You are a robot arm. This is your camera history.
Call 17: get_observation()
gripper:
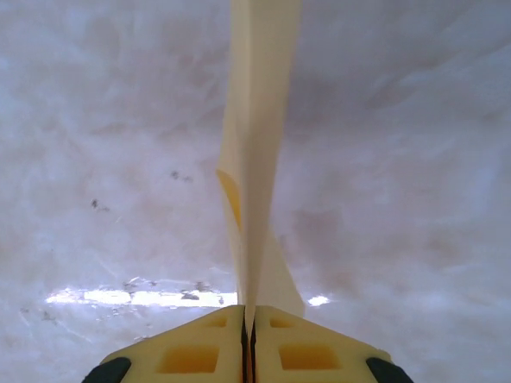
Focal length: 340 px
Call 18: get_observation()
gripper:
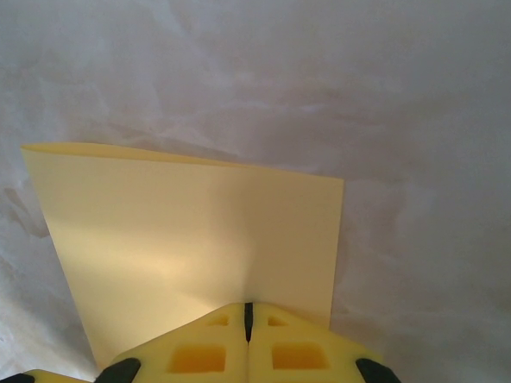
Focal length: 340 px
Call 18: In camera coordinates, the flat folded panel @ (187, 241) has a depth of 9.2 cm.
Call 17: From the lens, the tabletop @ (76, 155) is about 20.0 cm away.
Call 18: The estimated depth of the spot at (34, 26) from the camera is 9.4 cm.
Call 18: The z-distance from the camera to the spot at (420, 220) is 6.5 cm.
